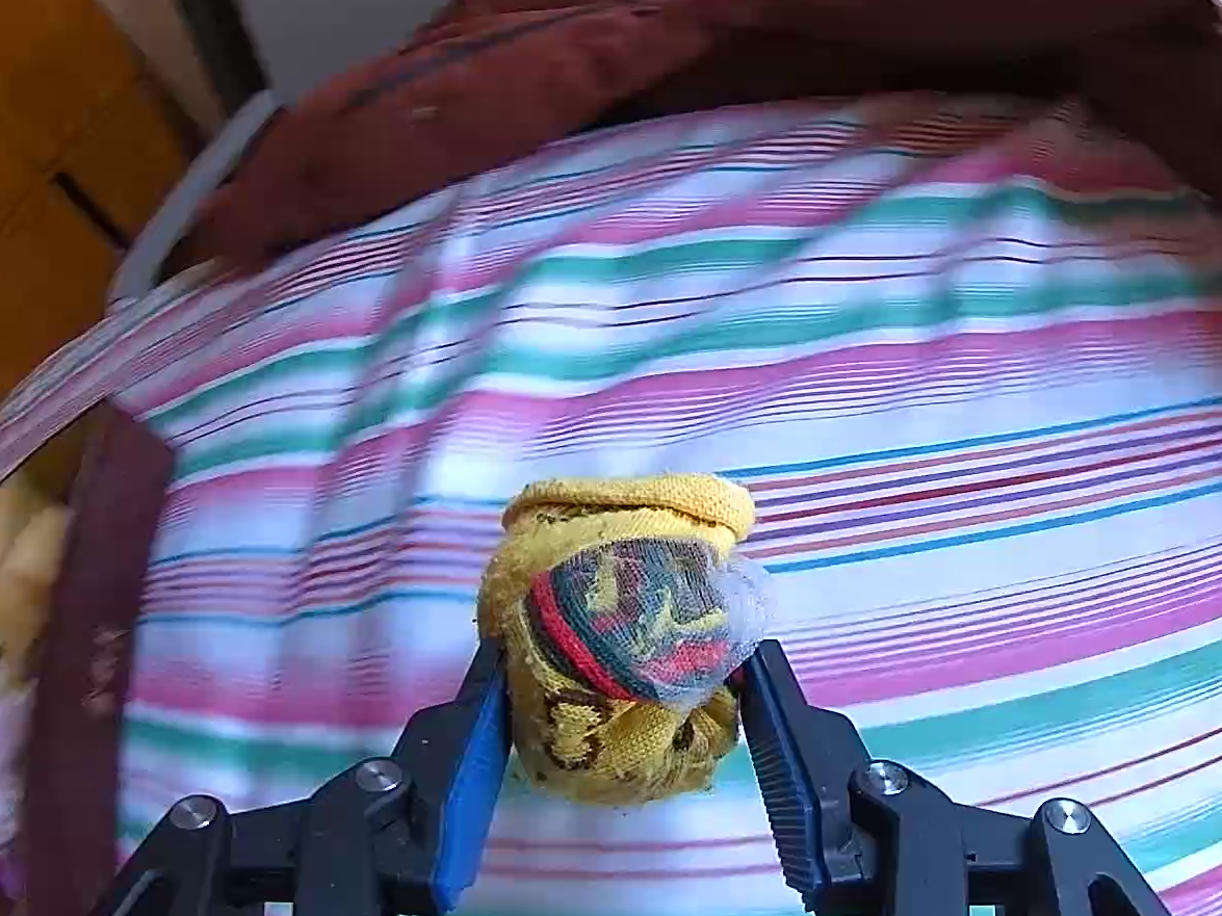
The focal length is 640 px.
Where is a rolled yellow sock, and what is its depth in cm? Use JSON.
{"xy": [620, 642], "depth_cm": 9.7}
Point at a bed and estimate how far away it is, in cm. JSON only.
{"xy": [993, 421], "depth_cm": 17.1}
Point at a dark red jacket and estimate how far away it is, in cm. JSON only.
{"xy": [838, 38], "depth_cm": 23.3}
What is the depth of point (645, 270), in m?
0.234
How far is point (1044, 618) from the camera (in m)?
0.142
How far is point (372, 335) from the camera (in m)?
0.275
